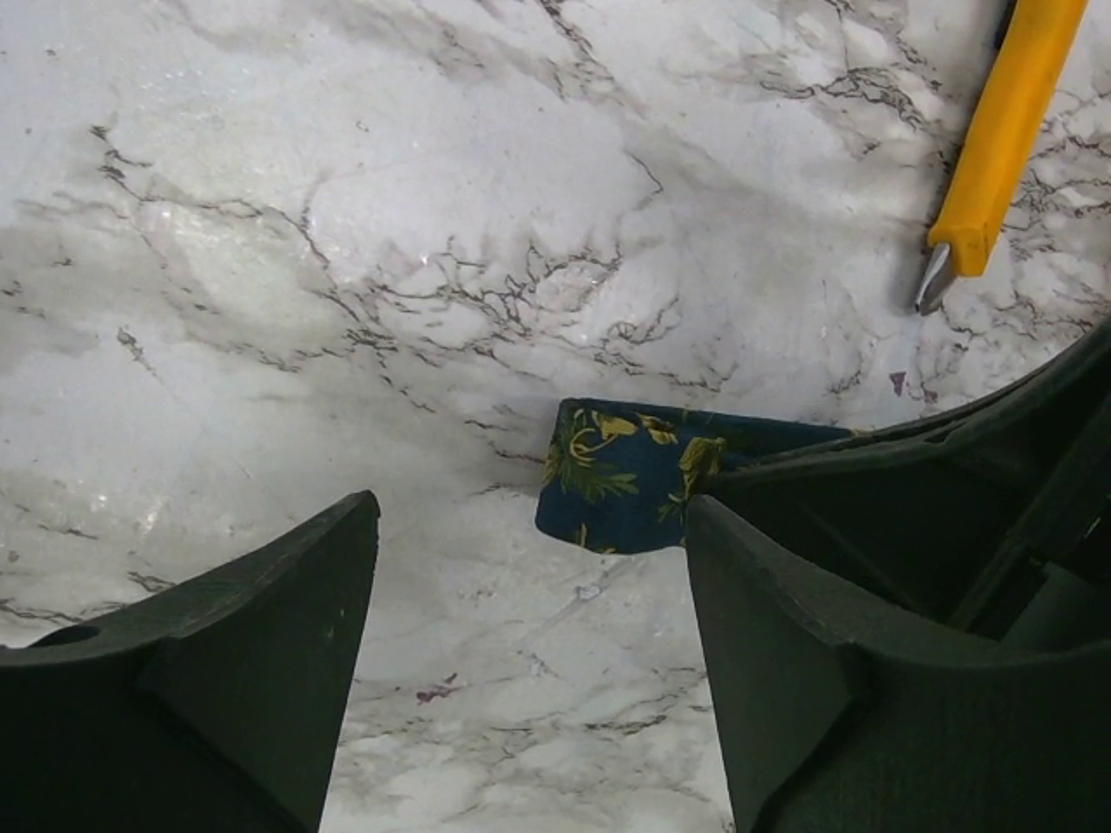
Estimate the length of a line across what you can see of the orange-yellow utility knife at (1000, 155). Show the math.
Physical size: about 2.3 cm
Opposite edges: (966, 143), (1025, 165)
Size in the image = sqrt((1025 - 966)^2 + (165 - 143)^2) = 63 px
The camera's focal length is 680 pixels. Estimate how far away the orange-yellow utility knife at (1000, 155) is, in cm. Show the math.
Distance from the camera = focal length * physical size / size in the image = 680 * 2.3 / 63 = 24.8 cm
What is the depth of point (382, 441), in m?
0.204
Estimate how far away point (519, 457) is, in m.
0.217
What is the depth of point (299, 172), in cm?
18.9
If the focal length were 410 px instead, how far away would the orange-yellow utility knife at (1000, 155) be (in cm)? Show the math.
Distance from the camera = focal length * physical size / size in the image = 410 * 2.3 / 63 = 15.0 cm
